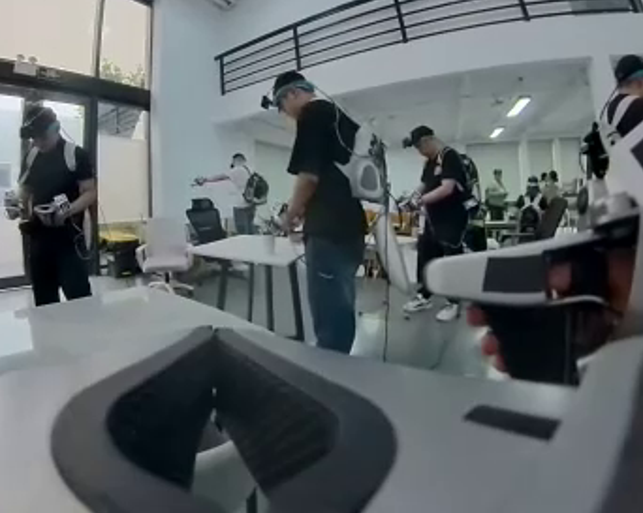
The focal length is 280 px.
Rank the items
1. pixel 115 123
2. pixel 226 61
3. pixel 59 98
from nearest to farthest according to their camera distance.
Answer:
1. pixel 59 98
2. pixel 115 123
3. pixel 226 61

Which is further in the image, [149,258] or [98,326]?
[149,258]

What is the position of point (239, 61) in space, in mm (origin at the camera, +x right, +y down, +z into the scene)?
(-1178, -3310, 3964)

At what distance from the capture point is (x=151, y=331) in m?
0.674

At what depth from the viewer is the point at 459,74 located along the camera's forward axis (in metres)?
2.991

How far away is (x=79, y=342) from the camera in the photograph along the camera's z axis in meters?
0.538

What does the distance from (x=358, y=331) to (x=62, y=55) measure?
15.024 ft

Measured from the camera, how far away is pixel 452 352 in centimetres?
213.1

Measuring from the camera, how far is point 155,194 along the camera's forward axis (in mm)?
3529

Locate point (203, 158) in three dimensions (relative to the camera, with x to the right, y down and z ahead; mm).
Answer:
(-1836, -1566, 4117)

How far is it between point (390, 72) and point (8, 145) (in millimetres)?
4731

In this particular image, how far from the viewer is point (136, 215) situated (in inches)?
135.92

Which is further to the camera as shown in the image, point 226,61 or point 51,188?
point 226,61

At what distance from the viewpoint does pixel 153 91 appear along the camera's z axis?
10.439ft

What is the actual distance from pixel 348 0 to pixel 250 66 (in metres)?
1.855

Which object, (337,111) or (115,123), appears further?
(115,123)

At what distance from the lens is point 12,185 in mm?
1814

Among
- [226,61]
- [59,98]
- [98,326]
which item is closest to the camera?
[98,326]

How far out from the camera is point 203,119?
4.000 m

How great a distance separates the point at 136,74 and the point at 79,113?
1.167m

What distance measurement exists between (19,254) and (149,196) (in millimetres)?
2026

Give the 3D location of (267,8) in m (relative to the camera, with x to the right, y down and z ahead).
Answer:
(-0.552, -4.050, 3.577)

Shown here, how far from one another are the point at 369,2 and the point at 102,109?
403.7cm
